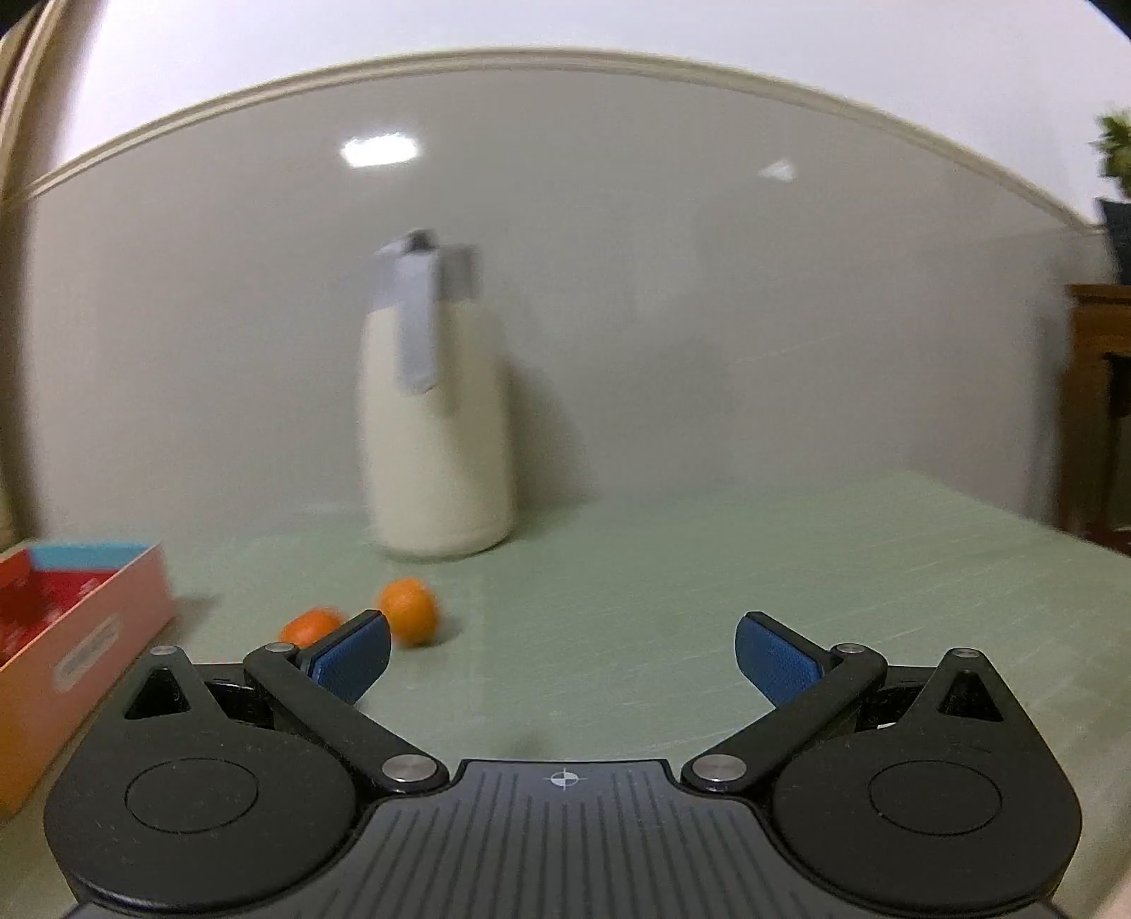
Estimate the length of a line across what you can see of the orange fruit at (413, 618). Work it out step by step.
True size ≈ 4.0 cm
Opposite edges: (393, 581), (427, 643)
Size in pixels = √((427 − 393)² + (643 − 581)²) = 71 px
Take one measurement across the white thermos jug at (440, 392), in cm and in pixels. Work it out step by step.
True size ≈ 12.1 cm
Opposite edges: (358, 400), (504, 387)
Size in pixels = √((504 − 358)² + (400 − 387)²) = 147 px
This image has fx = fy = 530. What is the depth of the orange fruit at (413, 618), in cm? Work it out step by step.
Distance from the camera = focal length × true size ÷ size in pixels = 530 × 4.0 ÷ 71 = 29.9 cm
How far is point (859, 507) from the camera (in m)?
0.486
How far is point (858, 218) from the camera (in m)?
0.556
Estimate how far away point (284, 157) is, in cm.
45.7
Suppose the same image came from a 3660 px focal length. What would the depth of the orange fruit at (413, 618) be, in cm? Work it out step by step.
Distance from the camera = focal length × true size ÷ size in pixels = 3660 × 4.0 ÷ 71 = 206.2 cm
